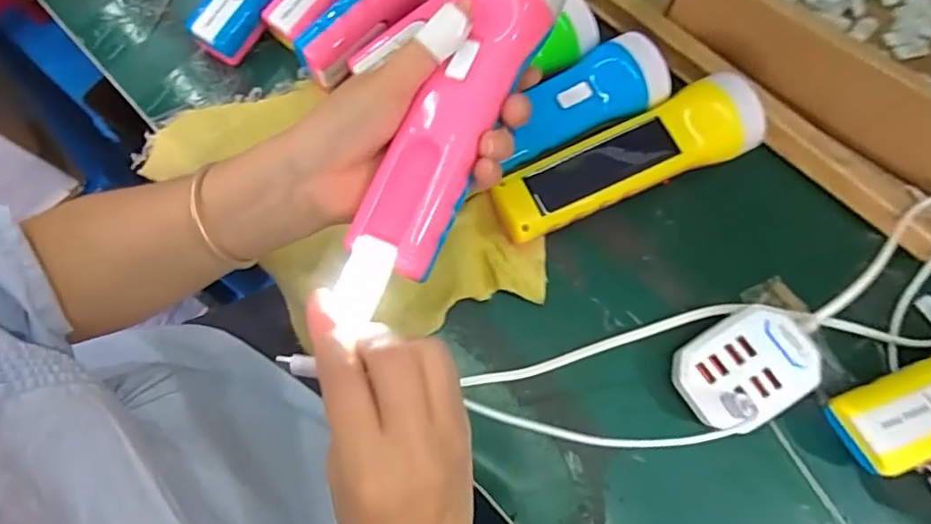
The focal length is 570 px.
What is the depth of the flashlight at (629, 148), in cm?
36.2
